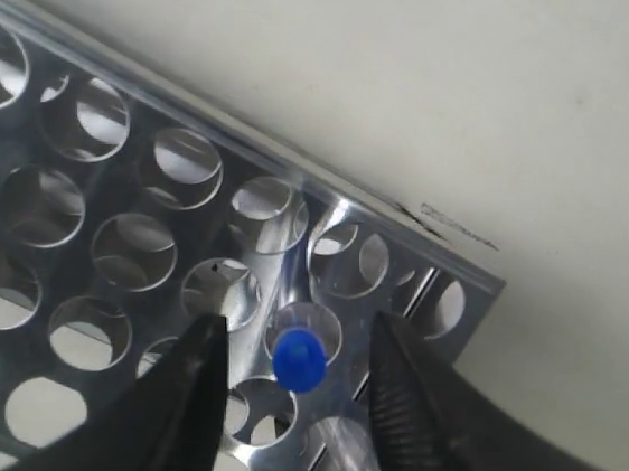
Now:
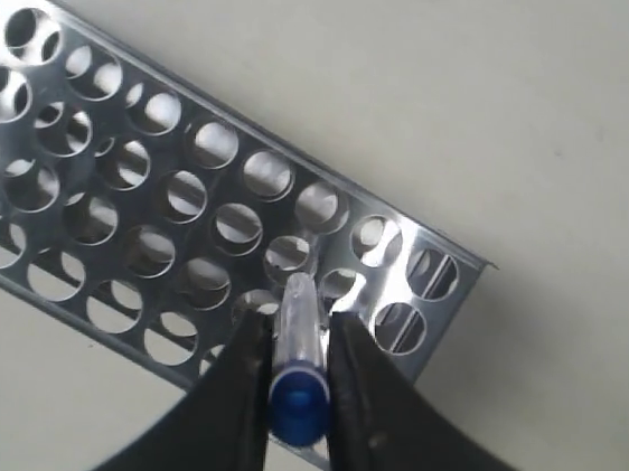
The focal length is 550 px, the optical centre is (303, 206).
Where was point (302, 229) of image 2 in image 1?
[239, 250]
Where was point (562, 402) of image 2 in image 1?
[566, 403]
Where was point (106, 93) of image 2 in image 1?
out of view
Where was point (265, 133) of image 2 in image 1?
[172, 102]
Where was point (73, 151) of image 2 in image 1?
out of view
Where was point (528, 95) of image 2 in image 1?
[542, 27]
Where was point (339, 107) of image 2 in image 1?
[292, 48]
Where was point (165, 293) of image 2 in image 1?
[31, 351]
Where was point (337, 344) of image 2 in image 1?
on the gripper
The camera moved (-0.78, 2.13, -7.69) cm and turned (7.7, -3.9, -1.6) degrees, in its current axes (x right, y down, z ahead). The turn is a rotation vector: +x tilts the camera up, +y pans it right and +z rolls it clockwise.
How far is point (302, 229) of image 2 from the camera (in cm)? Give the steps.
Match in image 1: (239, 250)
Lens distortion: small
With the camera's turn undone = (239, 250) rotated by (-7.7, 3.9, 1.6) degrees = (274, 324)
Shift in y = 324 - 229 = 95 px
Pixels from centre = 324 - 206 = 118 px
Depth = (focal length × move down - pixels from centre × move ahead) / shift = (550 × 2.13 - 118 × (-7.69)) / 95 = (1171.5 - (-907.42)) / 95 = 2078.92 / 95 = 21.9 cm
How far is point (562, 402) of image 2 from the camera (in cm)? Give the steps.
Match in image 1: (566, 403)
Lens distortion: small
With the camera's turn undone = (566, 403) rotated by (-7.7, 3.9, 1.6) degrees = (625, 509)
Shift in y = 509 - 402 = 107 px
Pixels from centre = 509 - 206 = 303 px
Depth = (focal length × move down - pixels from centre × move ahead) / shift = (550 × 2.13 - 303 × (-7.69)) / 107 = (1171.5 - (-2330.07)) / 107 = 3501.57 / 107 = 32.7 cm
